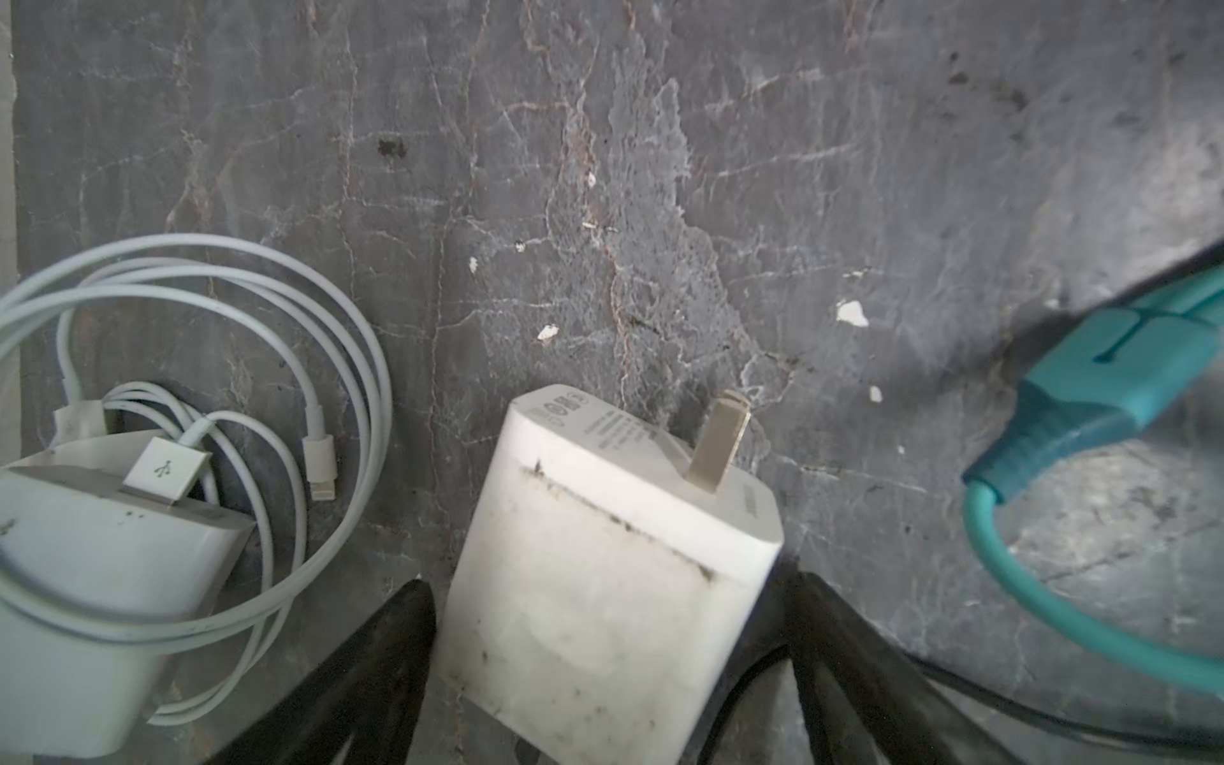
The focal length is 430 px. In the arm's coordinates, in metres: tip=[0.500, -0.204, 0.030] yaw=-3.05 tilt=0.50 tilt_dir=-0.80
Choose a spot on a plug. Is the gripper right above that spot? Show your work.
Plug: pixel (609, 563)
Spot straight below the gripper: (608, 609)
Gap right in the image ≈ 0.005 m
Gap up in the image ≈ 0.019 m
Image right, in the arm's axes = (cos(yaw), sin(yaw)) = (cos(-3.05), sin(-3.05)) = (-0.996, -0.091)
Image up, in the arm's axes = (-sin(yaw), cos(yaw)) = (0.091, -0.996)
Move = gap right × image right + gap up × image up = 0.005 × (-0.996, -0.091) + 0.019 × (0.091, -0.996) = (-0.003, -0.019) m
Goal = tip + move = (0.500, -0.204) + (-0.003, -0.019) = (0.497, -0.223) m
Distance to move = √((-0.003)² + (-0.019)²) = 0.019 m
Lined up (within 0.02 m)? 0.019 < 0.02, so yes
